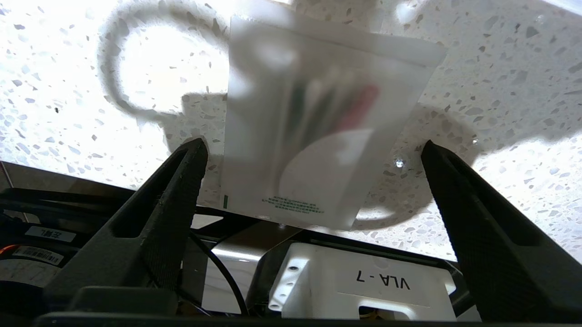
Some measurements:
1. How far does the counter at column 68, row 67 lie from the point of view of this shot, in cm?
11.6 cm
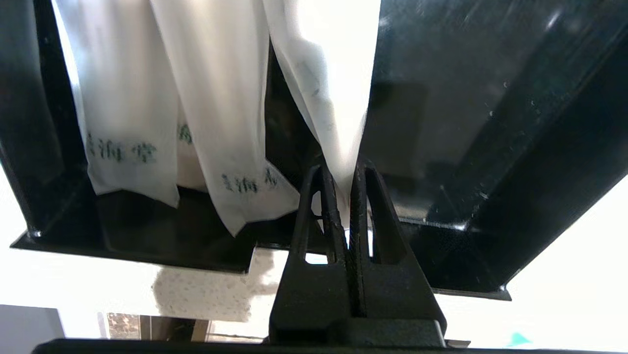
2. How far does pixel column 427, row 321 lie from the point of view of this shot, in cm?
7.0 cm
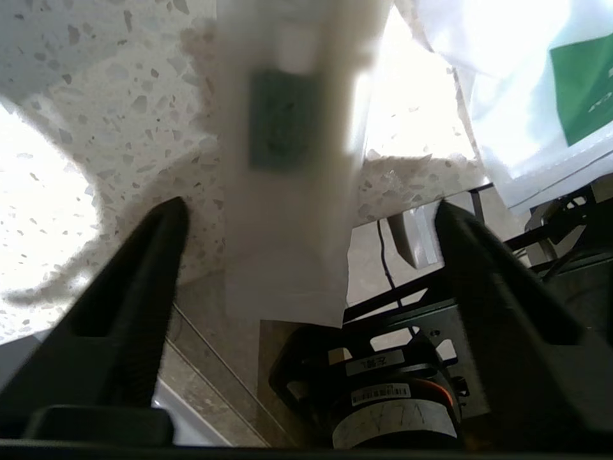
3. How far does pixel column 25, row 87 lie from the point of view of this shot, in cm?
10.0 cm
